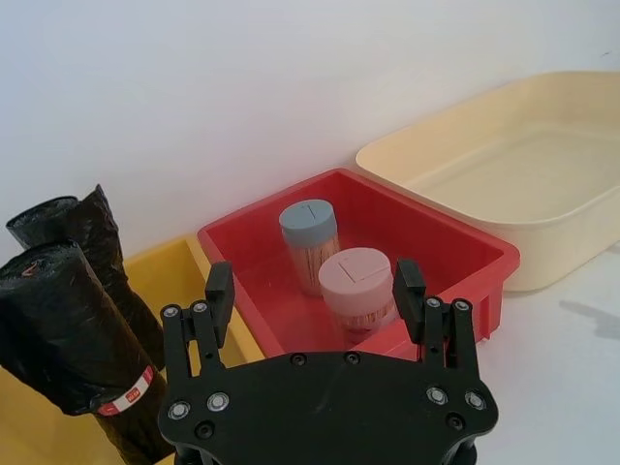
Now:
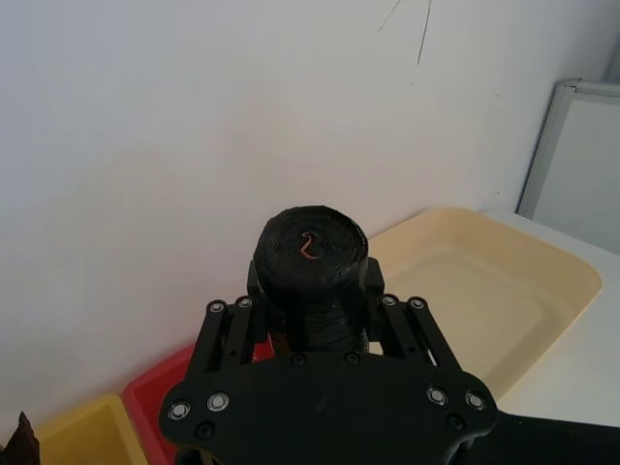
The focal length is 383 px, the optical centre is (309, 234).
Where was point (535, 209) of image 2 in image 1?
out of view
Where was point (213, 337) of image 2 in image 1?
on the gripper
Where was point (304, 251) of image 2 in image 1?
moved
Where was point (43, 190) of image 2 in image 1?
[110, 25]
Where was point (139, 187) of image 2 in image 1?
[191, 30]
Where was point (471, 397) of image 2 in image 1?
on the gripper
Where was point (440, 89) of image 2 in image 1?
out of view
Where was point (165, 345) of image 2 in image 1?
[232, 204]
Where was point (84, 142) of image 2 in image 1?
out of view
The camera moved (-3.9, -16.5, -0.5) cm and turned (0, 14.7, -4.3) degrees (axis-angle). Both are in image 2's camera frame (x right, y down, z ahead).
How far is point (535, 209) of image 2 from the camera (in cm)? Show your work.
Match in image 1: out of view, so can't triangulate
Depth ≈ 89.7 cm
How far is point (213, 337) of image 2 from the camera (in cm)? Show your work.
Match in image 1: it moves with the camera, so can't triangulate
Depth ≈ 14.6 cm
